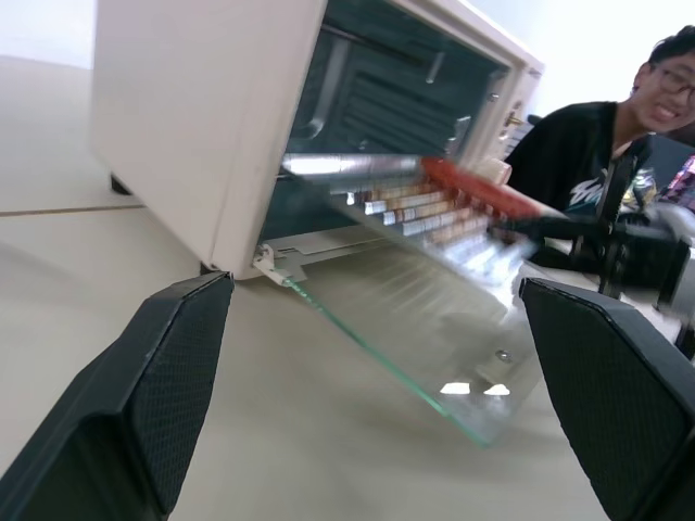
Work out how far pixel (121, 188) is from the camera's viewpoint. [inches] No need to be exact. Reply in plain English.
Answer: From the lens, pixel (121, 188) is about 13 in away.
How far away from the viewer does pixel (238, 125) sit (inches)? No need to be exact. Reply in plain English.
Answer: The z-distance from the camera to pixel (238, 125) is 9 in.
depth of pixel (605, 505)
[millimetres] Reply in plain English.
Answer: The camera sees pixel (605, 505) at a depth of 71 mm.
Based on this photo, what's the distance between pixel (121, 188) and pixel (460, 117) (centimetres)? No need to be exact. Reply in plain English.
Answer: The vector from pixel (121, 188) to pixel (460, 117) has a length of 32 cm.
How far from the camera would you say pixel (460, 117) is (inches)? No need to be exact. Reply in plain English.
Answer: The range from the camera to pixel (460, 117) is 17 in.
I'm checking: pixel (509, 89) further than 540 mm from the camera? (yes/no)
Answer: No.
